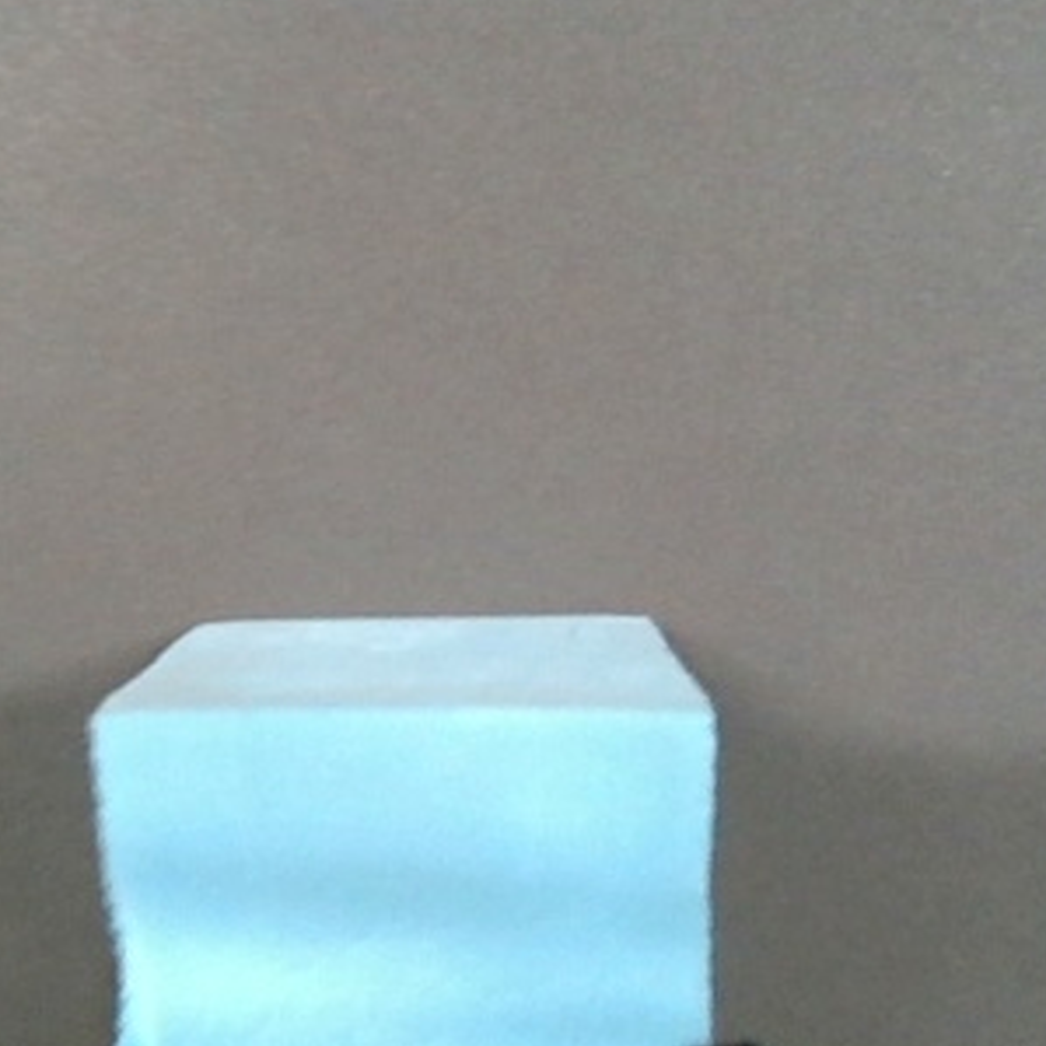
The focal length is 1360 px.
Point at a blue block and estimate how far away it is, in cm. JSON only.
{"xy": [407, 848], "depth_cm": 13.3}
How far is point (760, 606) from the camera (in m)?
0.187
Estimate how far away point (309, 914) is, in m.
0.135
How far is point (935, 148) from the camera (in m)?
0.180
